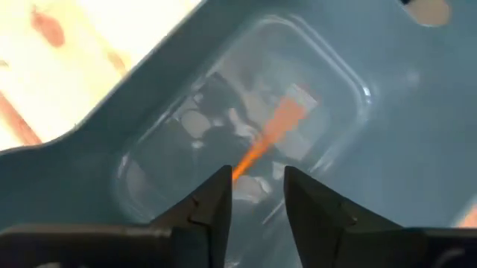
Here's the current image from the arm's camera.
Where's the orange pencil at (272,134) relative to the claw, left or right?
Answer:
right
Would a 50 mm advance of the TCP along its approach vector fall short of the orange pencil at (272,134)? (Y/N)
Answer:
Y
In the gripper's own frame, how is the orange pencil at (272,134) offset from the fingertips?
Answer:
20 mm to the right, 22 mm down and 123 mm forward
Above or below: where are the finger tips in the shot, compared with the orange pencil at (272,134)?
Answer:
below
